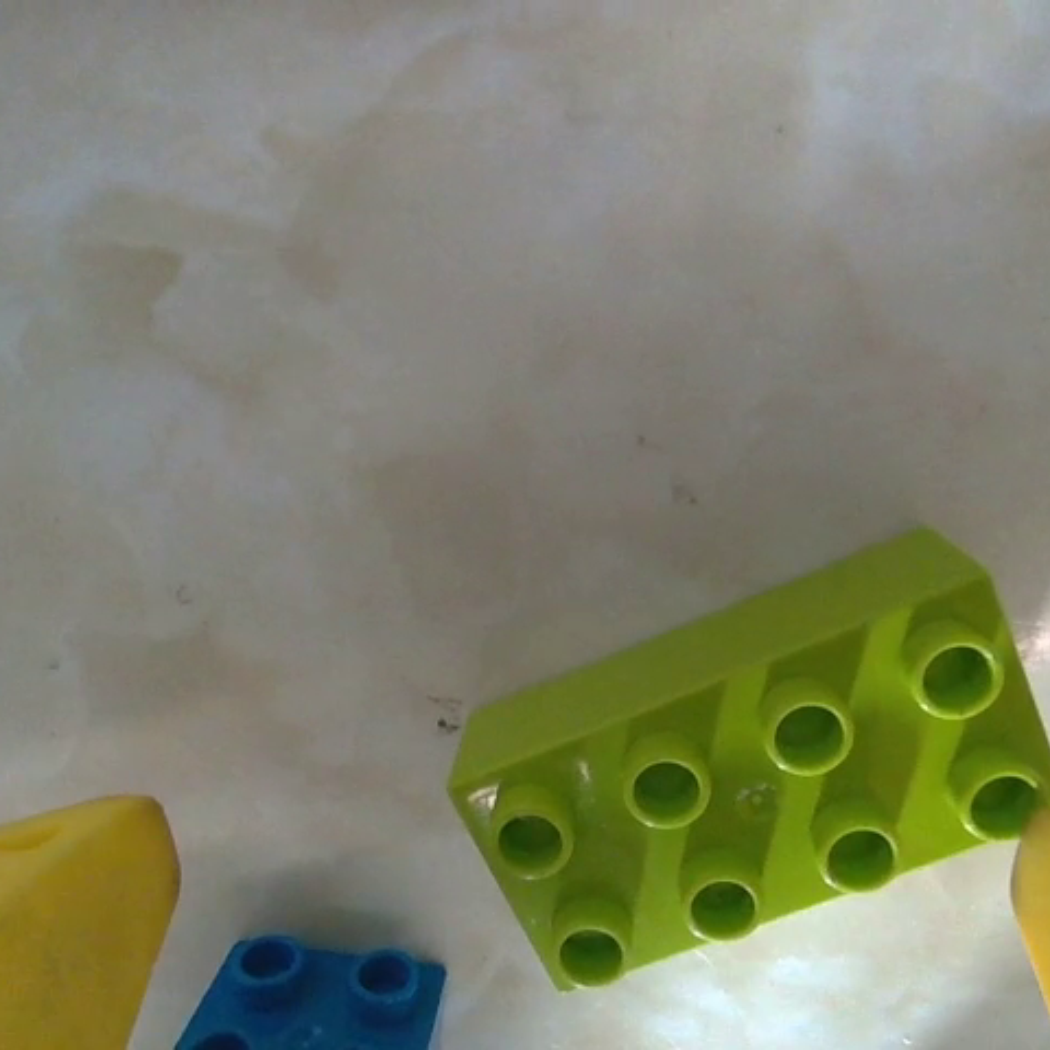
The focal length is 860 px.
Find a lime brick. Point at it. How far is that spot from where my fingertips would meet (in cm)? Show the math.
Where the fingertips would meet: pixel (594, 846), depth ≈ 9.4 cm
Lime brick: pixel (832, 733), depth ≈ 9.1 cm
Ahead = object depth − fingertip depth = 9.1 − 9.4 = -0.3 cm
Right of the fingertips ≈ 2.5 cm
Down from the fingertips ≈ -1.3 cm
Total distance = √(ahead² + right² + down²) = √((-0.3)² + 2.5² + (-1.3)²) = 2.8 cm
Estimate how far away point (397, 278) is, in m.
0.100
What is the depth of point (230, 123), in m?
0.096
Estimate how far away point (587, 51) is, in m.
0.093
